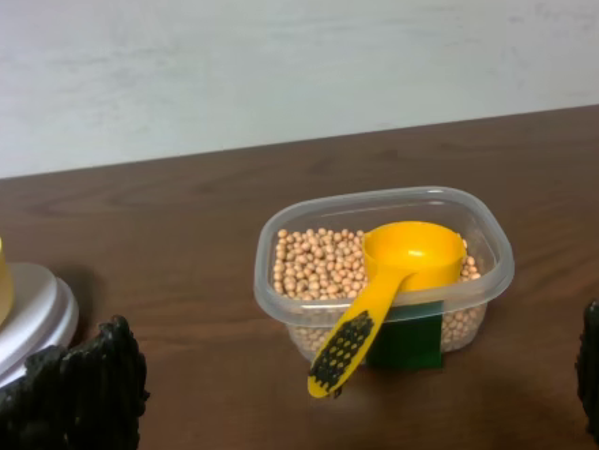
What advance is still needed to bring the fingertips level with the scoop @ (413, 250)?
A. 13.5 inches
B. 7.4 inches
B
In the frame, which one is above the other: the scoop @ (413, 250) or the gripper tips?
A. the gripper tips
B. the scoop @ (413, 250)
B
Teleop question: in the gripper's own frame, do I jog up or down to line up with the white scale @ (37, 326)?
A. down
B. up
A
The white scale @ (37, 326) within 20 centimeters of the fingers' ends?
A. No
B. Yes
A
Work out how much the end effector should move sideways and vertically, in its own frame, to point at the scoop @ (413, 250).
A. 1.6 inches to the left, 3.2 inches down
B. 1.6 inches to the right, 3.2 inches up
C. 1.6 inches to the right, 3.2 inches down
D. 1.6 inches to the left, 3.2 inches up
C
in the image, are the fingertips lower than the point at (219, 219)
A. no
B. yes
B
